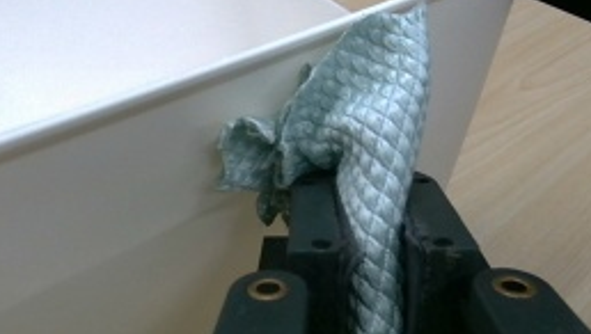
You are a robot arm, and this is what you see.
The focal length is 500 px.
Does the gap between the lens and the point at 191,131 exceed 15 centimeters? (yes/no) No.
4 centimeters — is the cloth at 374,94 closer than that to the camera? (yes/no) No.
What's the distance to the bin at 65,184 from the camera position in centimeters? Roughly 8.2 centimeters from the viewpoint.
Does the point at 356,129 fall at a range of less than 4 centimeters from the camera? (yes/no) No.
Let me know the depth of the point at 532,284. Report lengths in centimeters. I'd estimate 6.9 centimeters.
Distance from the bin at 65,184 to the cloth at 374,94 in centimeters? About 5.6 centimeters, straight-line.
